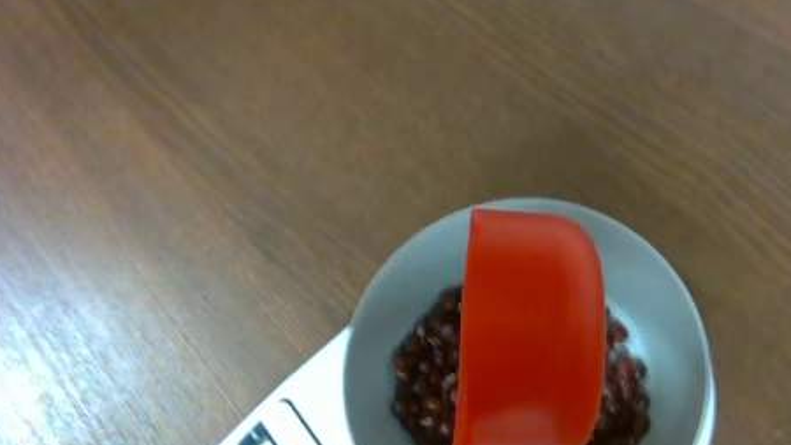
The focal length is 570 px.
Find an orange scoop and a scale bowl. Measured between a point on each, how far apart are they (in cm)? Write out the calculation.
Orange scoop: pixel (531, 315), depth ≈ 10.7 cm
Scale bowl: pixel (422, 269), depth ≈ 22.2 cm
Gap in the image plane ≈ 3.1 cm
Depth gap = 22.2 - 10.7 = 11.5 cm
Distance = sqrt(gap in the image plane^2 + depth gap^2) = sqrt(3.1^2 + 11.5^2) = 11.9 cm
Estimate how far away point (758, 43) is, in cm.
30.8
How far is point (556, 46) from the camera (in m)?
0.331
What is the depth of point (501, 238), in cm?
11.5
